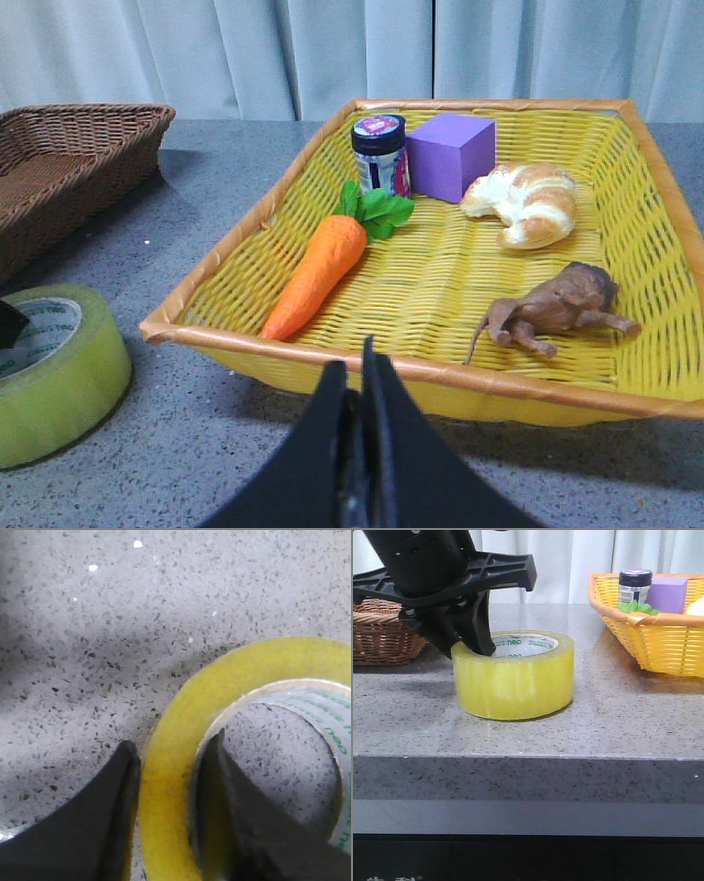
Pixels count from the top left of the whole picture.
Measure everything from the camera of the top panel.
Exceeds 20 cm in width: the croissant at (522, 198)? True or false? False
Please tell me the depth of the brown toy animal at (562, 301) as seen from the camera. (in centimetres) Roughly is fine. Looks like 33 cm.
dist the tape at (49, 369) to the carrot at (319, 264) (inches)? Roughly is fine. About 7 in, straight-line.
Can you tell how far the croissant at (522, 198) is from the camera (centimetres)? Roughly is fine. The depth is 44 cm.
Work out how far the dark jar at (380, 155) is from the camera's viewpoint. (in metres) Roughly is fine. That's 0.47 m.
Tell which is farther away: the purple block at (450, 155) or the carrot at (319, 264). The purple block lies farther out.
